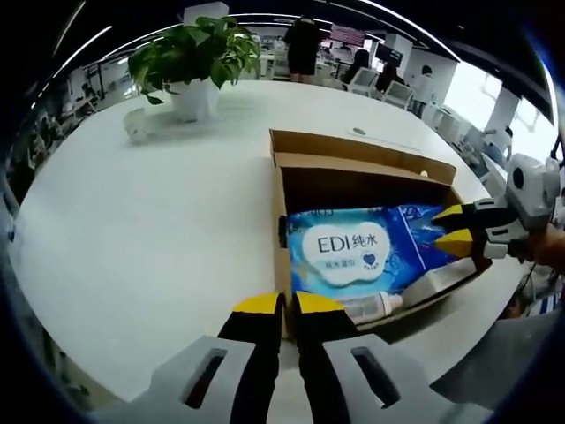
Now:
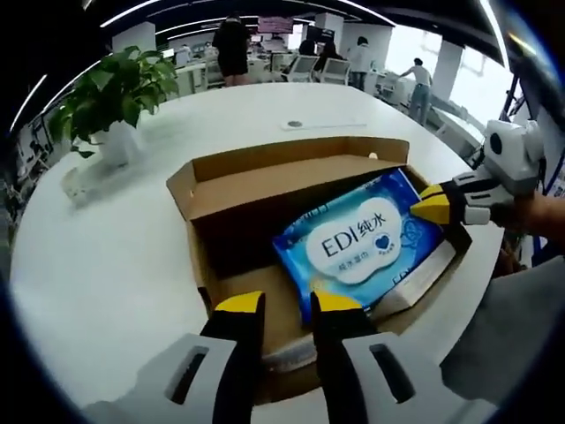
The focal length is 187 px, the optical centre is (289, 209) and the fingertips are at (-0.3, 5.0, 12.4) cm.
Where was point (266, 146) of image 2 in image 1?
[337, 139]
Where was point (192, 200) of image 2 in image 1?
[277, 156]
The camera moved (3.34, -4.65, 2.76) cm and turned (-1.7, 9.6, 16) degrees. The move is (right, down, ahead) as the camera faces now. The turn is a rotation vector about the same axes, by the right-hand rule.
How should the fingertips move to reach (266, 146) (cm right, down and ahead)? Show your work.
In image 1: (337, 139)
Lens distortion: too large to triangulate
Estimated depth ≈ 29.8 cm
Right of the camera ≈ -3.9 cm
Down from the camera ≈ -10.6 cm
Offset = (right, down, depth) - fingertips = (-3.9, -10.6, 29.8) - (-0.3, 5.0, 12.4) = (-3.6, -15.6, 17.4) cm
Would the fingertips close on that exact spot? no
